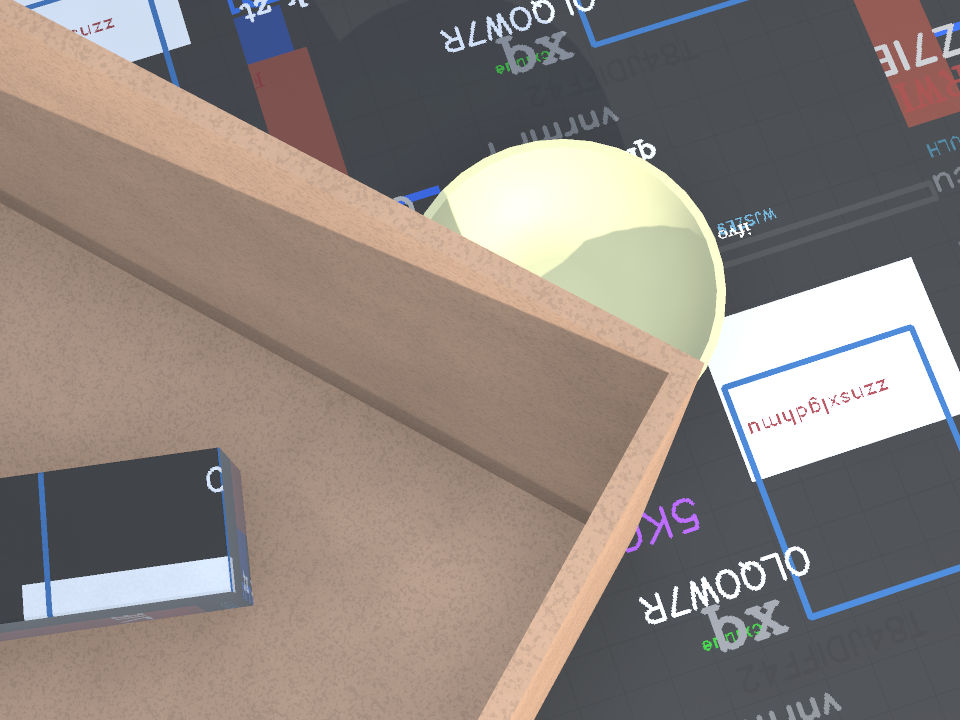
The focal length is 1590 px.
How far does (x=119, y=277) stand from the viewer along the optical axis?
21.99 inches

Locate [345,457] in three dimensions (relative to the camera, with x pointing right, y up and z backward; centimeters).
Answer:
(-4.6, -3.3, -53.9)

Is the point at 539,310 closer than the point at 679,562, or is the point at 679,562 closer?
the point at 539,310

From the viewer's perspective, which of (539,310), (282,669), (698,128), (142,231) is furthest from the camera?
(698,128)

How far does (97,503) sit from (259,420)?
2.70 inches

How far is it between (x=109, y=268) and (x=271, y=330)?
8.2 cm

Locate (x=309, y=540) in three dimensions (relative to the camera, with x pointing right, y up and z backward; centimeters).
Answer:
(-5.7, -6.0, -53.2)

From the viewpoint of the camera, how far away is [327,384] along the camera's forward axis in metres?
0.546

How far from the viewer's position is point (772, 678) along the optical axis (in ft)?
1.701

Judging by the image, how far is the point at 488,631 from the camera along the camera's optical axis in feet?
1.713

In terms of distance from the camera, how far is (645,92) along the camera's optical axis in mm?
575

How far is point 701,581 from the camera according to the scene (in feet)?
1.731

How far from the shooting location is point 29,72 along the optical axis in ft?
1.225

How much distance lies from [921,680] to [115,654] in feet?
0.866

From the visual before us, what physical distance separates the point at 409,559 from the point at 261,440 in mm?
65

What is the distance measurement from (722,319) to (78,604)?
0.732 feet

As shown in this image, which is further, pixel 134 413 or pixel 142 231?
pixel 134 413

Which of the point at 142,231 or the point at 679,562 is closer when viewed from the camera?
the point at 142,231

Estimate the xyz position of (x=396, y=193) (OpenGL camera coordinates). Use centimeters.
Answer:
(-3.0, 5.9, -56.7)

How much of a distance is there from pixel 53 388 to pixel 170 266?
77mm

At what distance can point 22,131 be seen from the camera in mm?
437

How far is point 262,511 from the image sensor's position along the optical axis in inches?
21.06

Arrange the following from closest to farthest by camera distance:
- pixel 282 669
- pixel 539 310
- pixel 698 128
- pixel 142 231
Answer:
1. pixel 539 310
2. pixel 142 231
3. pixel 282 669
4. pixel 698 128
